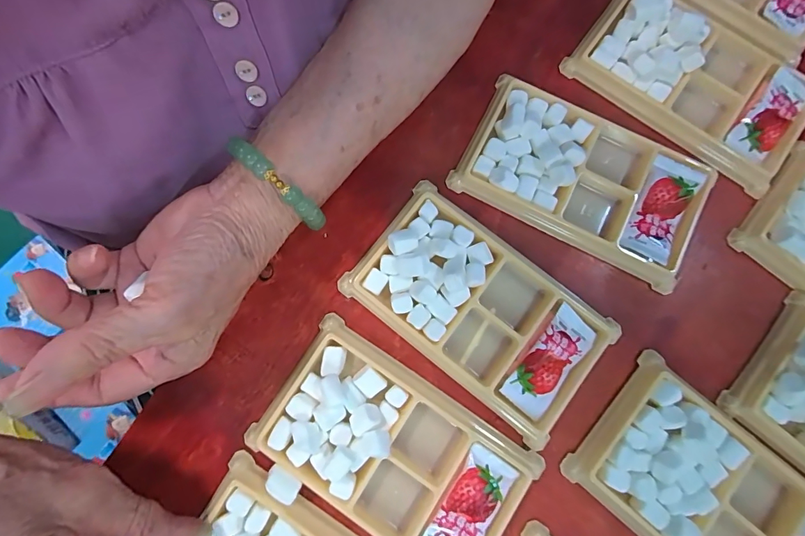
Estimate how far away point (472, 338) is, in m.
0.213
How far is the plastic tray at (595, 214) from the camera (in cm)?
23.6
